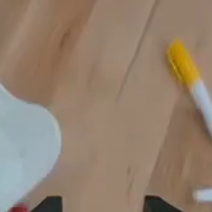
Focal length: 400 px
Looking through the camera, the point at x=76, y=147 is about 0.28 m away.
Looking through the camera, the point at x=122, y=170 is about 0.28 m away.
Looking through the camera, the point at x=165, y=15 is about 0.33 m away.
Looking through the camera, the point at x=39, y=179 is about 0.26 m away.
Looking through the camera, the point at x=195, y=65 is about 0.33 m away.
